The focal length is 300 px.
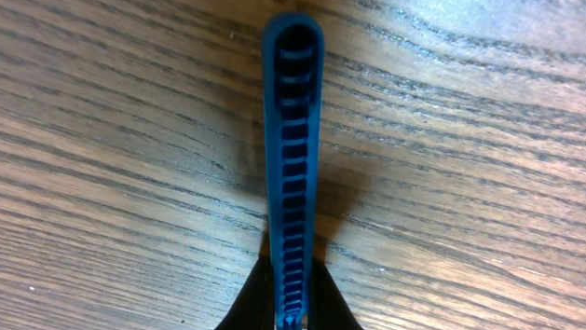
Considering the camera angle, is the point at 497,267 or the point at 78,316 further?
the point at 78,316

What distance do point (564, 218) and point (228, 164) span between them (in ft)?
0.296

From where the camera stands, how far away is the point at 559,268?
88mm

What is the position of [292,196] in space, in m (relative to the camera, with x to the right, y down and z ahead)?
(0.000, 0.008, 0.075)

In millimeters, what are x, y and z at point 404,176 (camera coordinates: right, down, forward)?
(28, 3, 76)

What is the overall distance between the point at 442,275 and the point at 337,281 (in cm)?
3.3

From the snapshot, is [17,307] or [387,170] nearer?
[387,170]

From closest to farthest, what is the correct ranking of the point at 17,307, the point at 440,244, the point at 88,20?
the point at 88,20 < the point at 440,244 < the point at 17,307

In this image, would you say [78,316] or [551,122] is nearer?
[551,122]

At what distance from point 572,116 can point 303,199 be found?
0.208 feet

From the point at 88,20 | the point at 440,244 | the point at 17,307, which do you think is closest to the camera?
the point at 88,20

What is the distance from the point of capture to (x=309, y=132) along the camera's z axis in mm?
68

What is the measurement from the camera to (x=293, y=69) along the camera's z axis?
60 mm

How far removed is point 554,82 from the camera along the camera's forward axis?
6.2 cm

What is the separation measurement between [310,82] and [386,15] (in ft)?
0.063

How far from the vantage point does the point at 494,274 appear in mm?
91

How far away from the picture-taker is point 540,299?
9.6cm

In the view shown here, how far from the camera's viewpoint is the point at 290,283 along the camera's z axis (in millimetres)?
89

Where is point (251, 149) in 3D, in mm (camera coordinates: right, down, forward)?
(-10, -4, 75)

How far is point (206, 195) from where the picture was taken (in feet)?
0.273

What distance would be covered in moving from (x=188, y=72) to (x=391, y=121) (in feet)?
0.153

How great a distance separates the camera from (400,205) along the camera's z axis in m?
0.081
